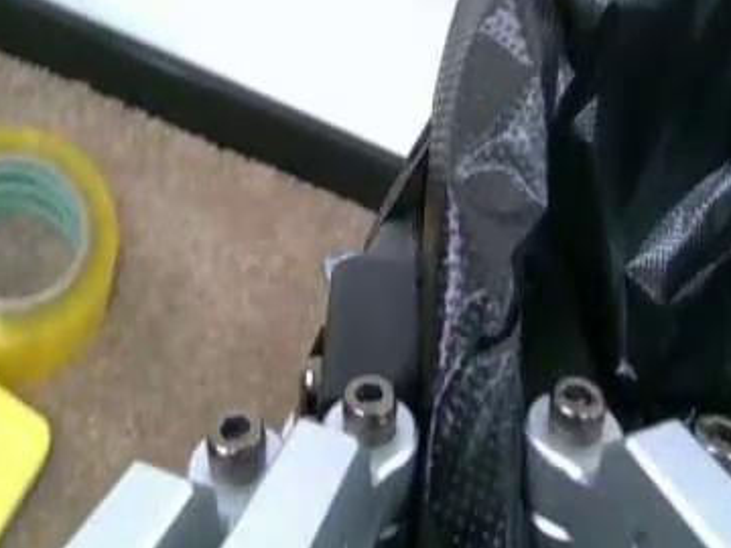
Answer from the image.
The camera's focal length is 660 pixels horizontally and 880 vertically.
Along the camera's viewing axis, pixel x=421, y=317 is 10.6 centimetres out.
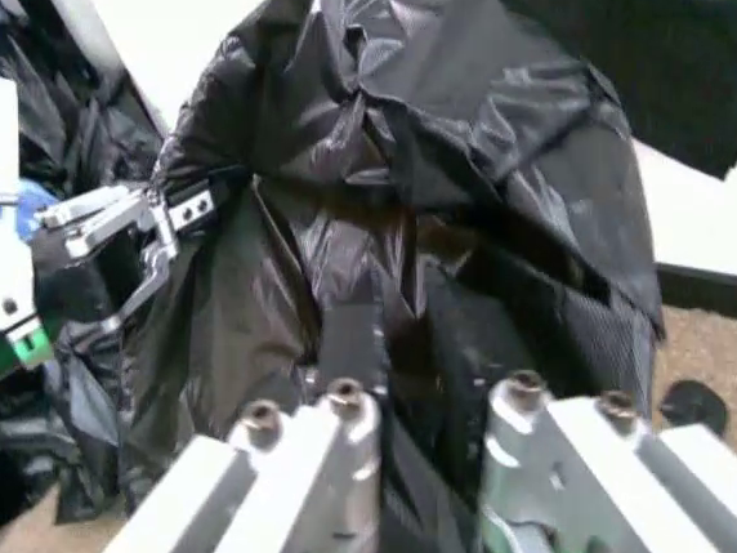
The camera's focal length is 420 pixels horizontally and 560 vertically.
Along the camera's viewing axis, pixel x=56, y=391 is 59.1 centimetres out.
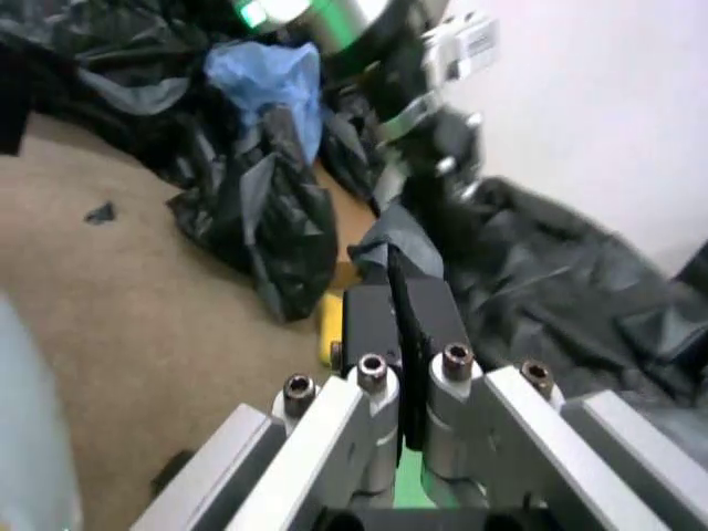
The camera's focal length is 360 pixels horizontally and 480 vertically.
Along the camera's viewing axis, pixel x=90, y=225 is 58.2 centimetres out.
